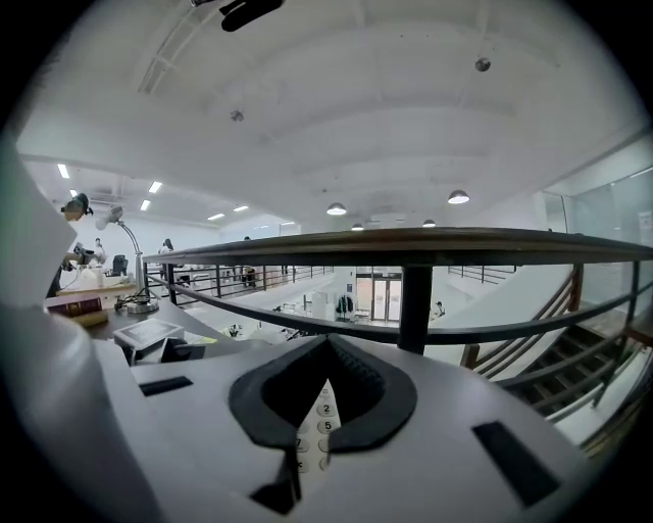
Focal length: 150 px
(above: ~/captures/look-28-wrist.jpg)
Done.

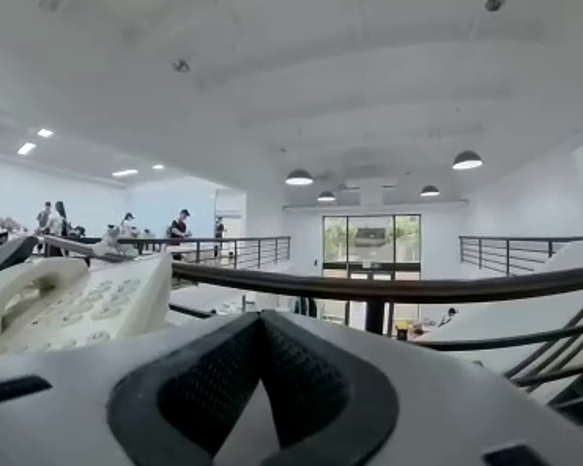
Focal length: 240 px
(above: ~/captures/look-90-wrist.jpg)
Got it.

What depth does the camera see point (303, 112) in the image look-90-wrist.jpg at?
Roughly 14.2 ft.
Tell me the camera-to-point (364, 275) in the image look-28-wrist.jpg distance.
27.3 ft.
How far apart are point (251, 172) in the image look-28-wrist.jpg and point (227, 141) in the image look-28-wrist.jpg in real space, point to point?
Looks like 3.0 ft.
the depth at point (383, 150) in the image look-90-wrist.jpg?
Somewhere near 18.9 ft.
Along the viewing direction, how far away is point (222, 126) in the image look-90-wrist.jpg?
14.6 ft, roughly.
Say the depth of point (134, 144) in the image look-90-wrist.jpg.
9.6 ft from the camera.
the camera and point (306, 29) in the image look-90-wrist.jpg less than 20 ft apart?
Yep.
